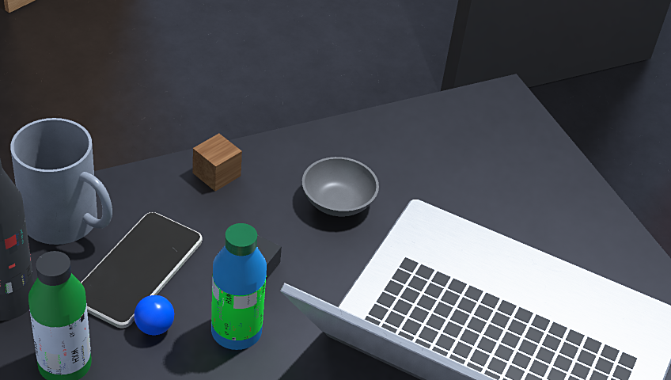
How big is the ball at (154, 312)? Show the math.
Real size ≈ 3.8 cm
Edge pixels: (154, 295), (154, 334)
Apparent size = 334 - 295 = 39 px
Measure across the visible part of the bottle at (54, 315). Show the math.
Real size ≈ 4.9 cm
Edge pixels: (31, 318), (86, 313)
Apparent size = sqrt((86 - 31)^2 + (318 - 313)^2) = 55 px
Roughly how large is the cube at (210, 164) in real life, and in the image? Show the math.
Real size ≈ 6.0 cm
Edge pixels: (195, 174), (239, 148)
Apparent size = sqrt((239 - 195)^2 + (174 - 148)^2) = 51 px
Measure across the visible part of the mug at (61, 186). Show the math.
Real size ≈ 13.3 cm
Edge pixels: (45, 119), (74, 240)
Apparent size = sqrt((74 - 45)^2 + (240 - 119)^2) = 124 px
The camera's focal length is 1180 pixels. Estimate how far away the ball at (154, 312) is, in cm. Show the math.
Distance = focal length * real size / apparent size = 1180 * 3.8 / 39 = 115.0 cm
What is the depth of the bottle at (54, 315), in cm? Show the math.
Distance = focal length * real size / apparent size = 1180 * 4.9 / 55 = 105.1 cm
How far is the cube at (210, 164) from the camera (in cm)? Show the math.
Distance = focal length * real size / apparent size = 1180 * 6.0 / 51 = 138.8 cm
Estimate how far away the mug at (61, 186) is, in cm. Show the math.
Distance = focal length * real size / apparent size = 1180 * 13.3 / 124 = 126.6 cm
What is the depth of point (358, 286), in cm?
124.0
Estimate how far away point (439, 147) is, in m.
1.426
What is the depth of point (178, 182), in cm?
134.3
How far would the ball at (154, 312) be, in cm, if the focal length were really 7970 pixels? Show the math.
Distance = focal length * real size / apparent size = 7970 * 3.8 / 39 = 776.6 cm
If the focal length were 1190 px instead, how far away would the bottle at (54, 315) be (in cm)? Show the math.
Distance = focal length * real size / apparent size = 1190 * 4.9 / 55 = 106.0 cm
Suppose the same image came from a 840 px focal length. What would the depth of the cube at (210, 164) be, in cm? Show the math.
Distance = focal length * real size / apparent size = 840 * 6.0 / 51 = 98.8 cm
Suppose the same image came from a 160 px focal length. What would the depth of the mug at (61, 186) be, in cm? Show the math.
Distance = focal length * real size / apparent size = 160 * 13.3 / 124 = 17.2 cm
